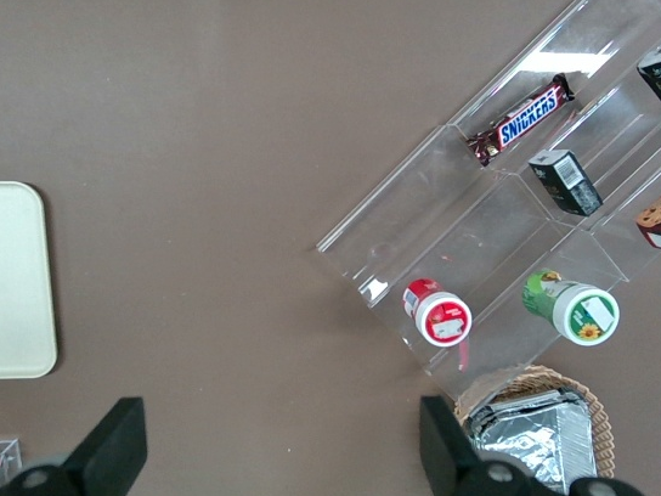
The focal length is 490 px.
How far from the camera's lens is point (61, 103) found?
1.894ft

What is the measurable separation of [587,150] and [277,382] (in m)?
0.496

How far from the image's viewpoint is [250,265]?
62.5cm

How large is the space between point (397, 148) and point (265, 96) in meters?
0.177

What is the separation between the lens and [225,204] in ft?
1.997

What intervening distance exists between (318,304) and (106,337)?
11.22 inches

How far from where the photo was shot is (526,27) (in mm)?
590

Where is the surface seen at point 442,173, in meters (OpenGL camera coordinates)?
(0.143, 0.095, -0.615)

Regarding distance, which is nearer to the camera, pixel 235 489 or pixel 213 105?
pixel 213 105

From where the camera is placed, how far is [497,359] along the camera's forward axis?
63.3cm

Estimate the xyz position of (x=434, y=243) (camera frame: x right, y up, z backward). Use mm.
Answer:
(133, 6, -624)

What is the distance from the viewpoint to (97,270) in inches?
24.27

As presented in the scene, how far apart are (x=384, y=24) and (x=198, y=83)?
23.6 centimetres

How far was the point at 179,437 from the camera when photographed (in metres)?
0.665

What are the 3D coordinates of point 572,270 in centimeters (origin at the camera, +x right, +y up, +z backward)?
(28.5, -2.6, -58.1)

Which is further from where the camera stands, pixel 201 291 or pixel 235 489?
pixel 235 489

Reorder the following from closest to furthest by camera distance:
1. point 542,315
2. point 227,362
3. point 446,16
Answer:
point 542,315 < point 446,16 < point 227,362

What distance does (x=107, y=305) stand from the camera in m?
0.627

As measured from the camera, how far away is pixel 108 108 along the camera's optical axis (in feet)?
1.904

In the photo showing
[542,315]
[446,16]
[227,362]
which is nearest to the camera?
[542,315]

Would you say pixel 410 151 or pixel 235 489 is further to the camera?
pixel 235 489

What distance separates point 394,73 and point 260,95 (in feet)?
0.547

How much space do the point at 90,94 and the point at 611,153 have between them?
25.38 inches
